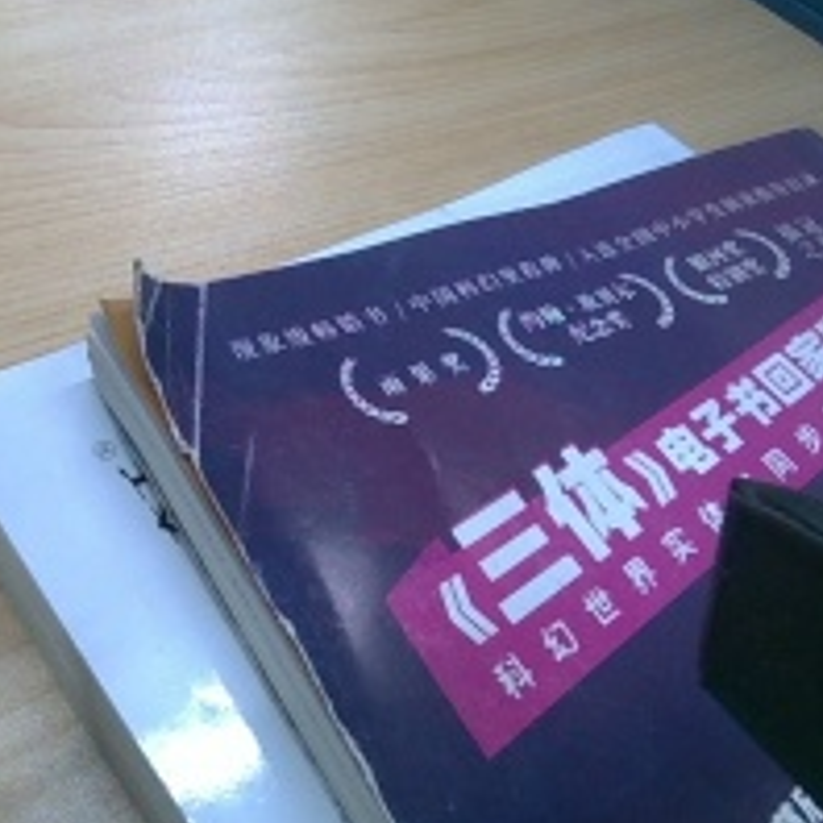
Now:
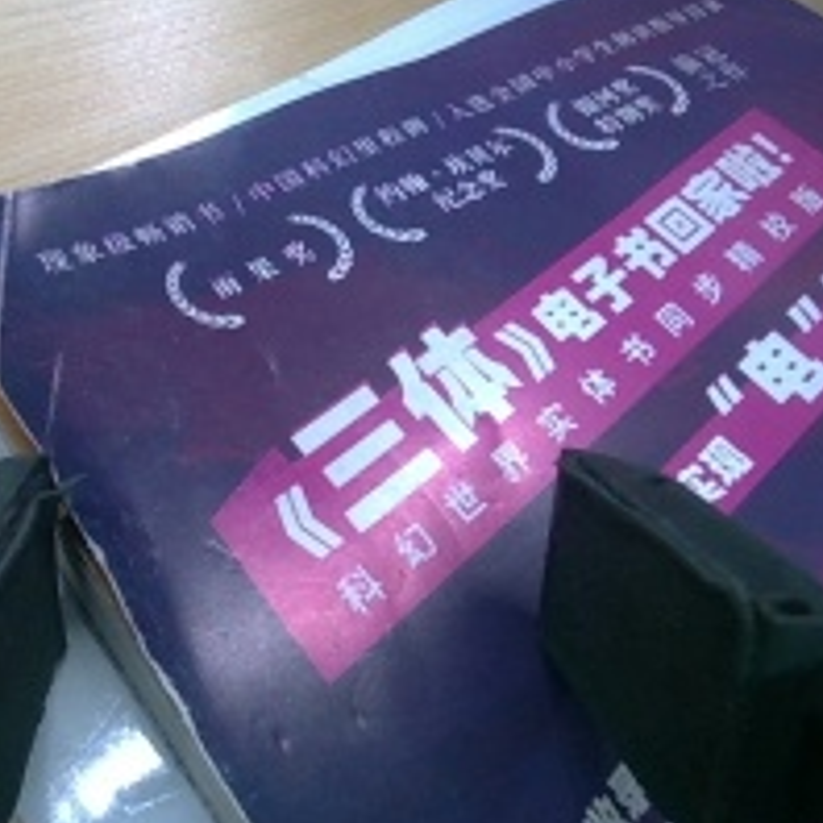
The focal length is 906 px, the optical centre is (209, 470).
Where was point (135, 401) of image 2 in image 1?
[316, 491]
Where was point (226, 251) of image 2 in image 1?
[391, 353]
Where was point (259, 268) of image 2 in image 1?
[420, 372]
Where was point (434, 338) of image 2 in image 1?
[572, 456]
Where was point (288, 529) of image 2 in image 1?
[451, 614]
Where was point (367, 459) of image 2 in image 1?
[516, 558]
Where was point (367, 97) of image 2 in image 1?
[509, 232]
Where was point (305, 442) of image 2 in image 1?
[463, 536]
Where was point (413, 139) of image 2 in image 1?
[549, 274]
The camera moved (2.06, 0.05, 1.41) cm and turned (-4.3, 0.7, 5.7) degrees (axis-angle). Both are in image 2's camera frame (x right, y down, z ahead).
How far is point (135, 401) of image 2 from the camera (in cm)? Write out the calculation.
Same point in image 1: (316, 491)
Lens distortion: small
Without the rotation = (316, 491) rotated by (4.3, -0.7, -5.7) degrees = (303, 413)
Parallax in x = 303 - 135 = 168 px
Pixels from centre = 303 - 209 = 94 px
Depth = (focal length * move right - pixels from centre * move ahead) / parallax = (906 * 2.06 - 94 * 1.41) / 168 = (1866.36 - 132.54) / 168 = 1733.82 / 168 = 10.3 cm
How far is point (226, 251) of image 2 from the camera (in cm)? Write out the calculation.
Same point in image 1: (391, 353)
Lens distortion: small
Without the rotation = (391, 353) rotated by (4.3, -0.7, -5.7) degrees = (366, 266)
Parallax in x = 366 - 226 = 140 px
Pixels from centre = 366 - 209 = 157 px
Depth = (focal length * move right - pixels from centre * move ahead) / parallax = (906 * 2.06 - 157 * 1.41) / 140 = (1866.36 - 221.37) / 140 = 1644.99 / 140 = 11.7 cm
